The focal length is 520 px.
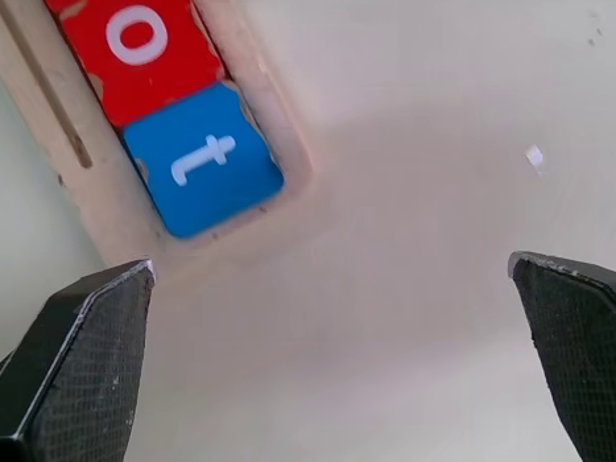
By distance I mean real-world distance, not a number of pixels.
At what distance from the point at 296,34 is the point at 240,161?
37 mm

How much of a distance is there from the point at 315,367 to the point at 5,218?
90mm

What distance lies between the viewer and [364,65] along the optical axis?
0.461 ft

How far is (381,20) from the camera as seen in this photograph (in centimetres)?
14.1

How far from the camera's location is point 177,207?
0.131 meters

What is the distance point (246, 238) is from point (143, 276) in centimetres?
4.4

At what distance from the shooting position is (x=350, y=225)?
14.1 centimetres

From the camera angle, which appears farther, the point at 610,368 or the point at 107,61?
the point at 107,61

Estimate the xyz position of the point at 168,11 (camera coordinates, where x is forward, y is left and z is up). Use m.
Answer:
(0.128, 0.035, 0.054)

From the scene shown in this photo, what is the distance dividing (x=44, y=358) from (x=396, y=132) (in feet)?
0.349

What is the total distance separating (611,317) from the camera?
74 millimetres

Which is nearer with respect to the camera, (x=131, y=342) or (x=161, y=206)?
(x=131, y=342)

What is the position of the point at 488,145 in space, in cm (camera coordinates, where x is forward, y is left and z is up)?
(14.6, -5.0, 2.4)

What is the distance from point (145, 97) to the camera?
12.8cm

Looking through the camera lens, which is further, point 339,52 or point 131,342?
point 339,52

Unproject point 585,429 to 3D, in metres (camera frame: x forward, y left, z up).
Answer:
(0.081, -0.043, -0.031)

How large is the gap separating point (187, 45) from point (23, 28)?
4.2 centimetres

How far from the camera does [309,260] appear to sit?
0.140m

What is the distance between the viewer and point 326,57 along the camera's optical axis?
0.139 meters

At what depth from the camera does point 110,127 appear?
5.15 inches
